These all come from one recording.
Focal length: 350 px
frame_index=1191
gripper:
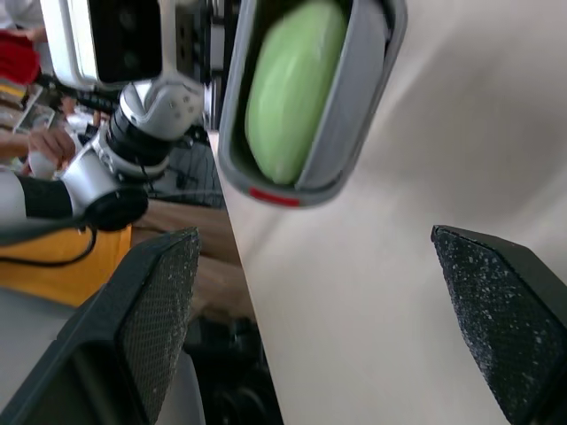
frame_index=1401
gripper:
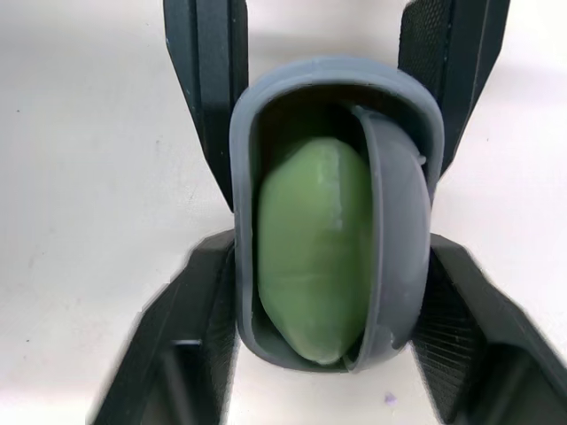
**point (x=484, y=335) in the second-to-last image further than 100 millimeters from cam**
nope

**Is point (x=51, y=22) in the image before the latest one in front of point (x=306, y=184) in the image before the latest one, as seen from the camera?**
nope

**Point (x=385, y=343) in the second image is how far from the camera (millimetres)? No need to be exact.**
Depth: 66 millimeters.

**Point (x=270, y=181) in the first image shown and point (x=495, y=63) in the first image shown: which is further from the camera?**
Point (x=495, y=63) in the first image shown is farther.

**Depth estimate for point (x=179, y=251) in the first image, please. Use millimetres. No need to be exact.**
83 millimeters, roughly.

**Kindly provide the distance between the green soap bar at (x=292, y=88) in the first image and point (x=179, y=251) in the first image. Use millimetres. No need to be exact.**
Approximately 49 millimeters.

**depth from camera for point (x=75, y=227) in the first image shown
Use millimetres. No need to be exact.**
Depth: 341 millimeters.

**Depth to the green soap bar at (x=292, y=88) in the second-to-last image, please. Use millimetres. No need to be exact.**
Close to 86 millimeters.

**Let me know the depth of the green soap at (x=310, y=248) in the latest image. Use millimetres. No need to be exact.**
I'd estimate 61 millimeters.

